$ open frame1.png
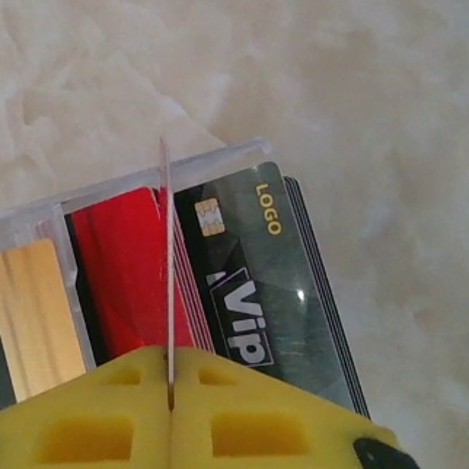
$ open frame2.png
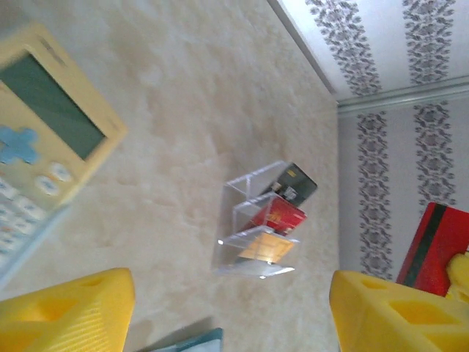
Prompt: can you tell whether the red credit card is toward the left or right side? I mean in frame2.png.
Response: right

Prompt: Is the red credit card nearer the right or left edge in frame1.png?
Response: left

